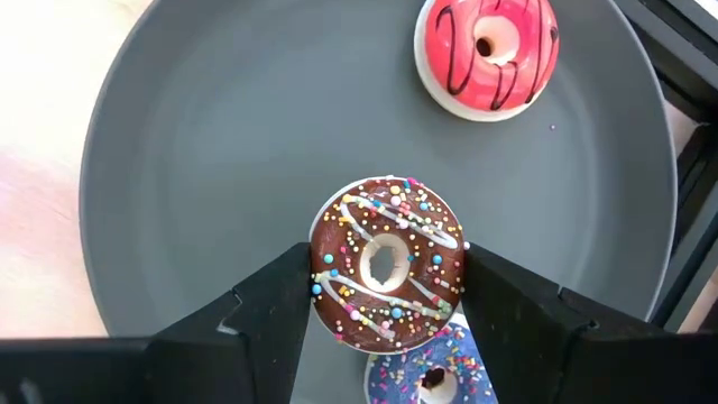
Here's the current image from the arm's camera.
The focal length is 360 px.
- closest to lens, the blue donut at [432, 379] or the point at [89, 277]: The point at [89, 277].
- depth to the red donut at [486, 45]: 12.4 centimeters.
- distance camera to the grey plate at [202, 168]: 12.5 centimeters.
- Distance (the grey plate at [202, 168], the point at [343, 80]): 5.8 centimeters.
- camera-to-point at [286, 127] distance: 12.8 centimeters.
